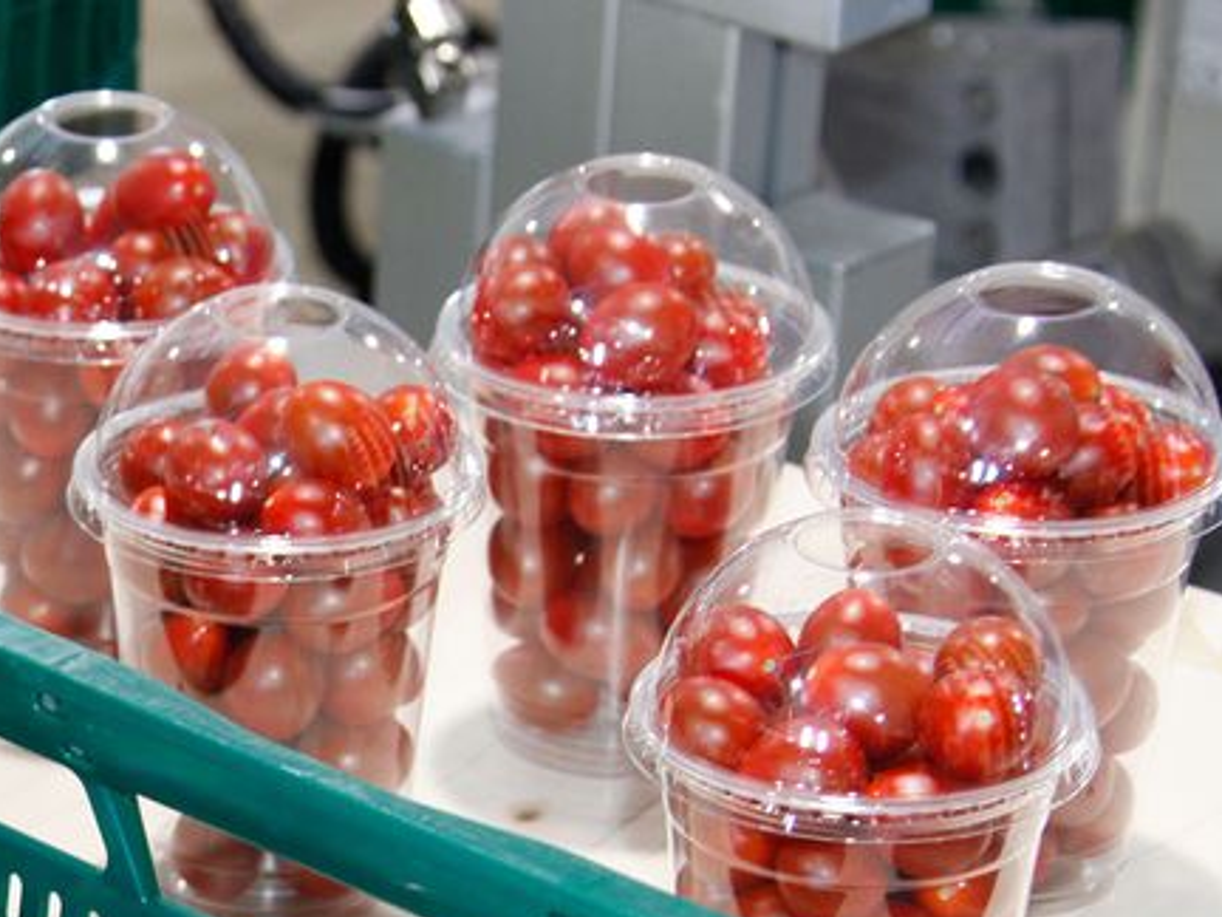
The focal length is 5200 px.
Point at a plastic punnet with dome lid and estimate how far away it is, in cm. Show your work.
Location: (623, 420)
Endpoints: (561, 765), (674, 159)
Span in pixels = √((674 - 561)² + (765 - 159)²) = 616 px
True span ≈ 16.0 cm
Distance = focal length · true span / span in pixels = 5200 · 16.0 / 616 = 135.1 cm
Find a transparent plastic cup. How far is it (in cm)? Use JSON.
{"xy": [864, 776], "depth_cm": 118.1}
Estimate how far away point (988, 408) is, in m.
1.285
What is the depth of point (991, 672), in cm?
118.5
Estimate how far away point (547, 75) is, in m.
1.643
